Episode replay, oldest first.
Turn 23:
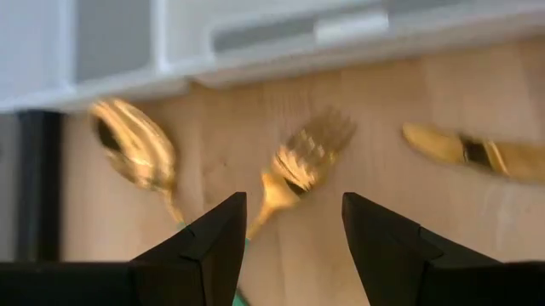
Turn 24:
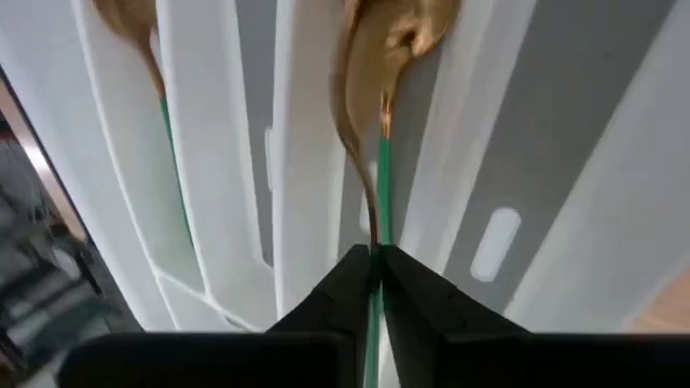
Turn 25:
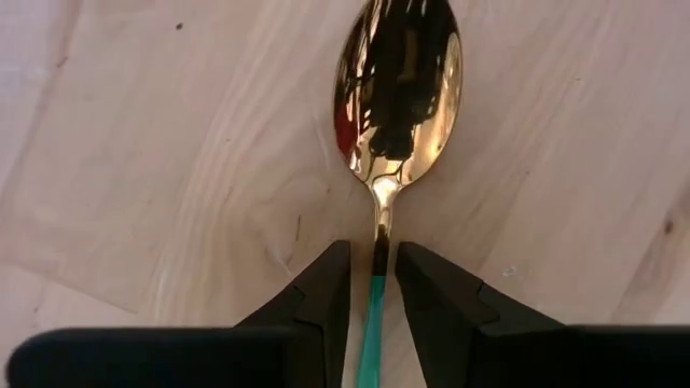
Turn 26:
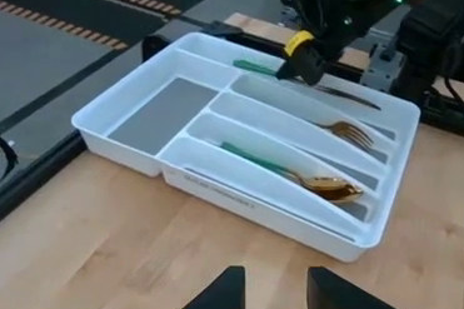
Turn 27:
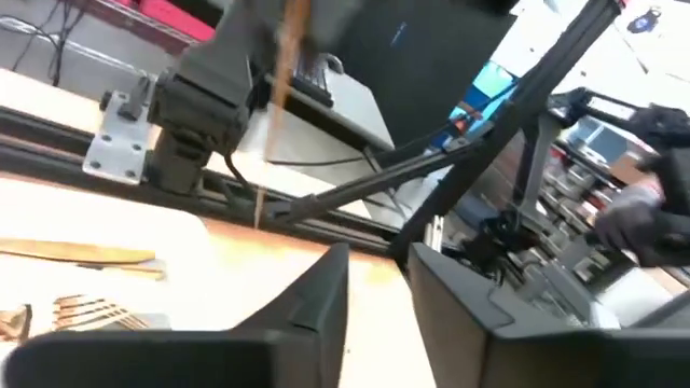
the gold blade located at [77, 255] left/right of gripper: Left
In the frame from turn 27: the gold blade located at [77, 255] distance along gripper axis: 144 millimeters
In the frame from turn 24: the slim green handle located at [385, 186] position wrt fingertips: Right by 7 millimeters, then up by 6 millimeters, then forward by 56 millimeters
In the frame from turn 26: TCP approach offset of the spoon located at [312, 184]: 381 millimeters
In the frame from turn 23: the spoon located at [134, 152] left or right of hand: Left
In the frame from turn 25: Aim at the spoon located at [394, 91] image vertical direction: Up
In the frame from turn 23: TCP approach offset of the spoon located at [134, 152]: 63 millimeters
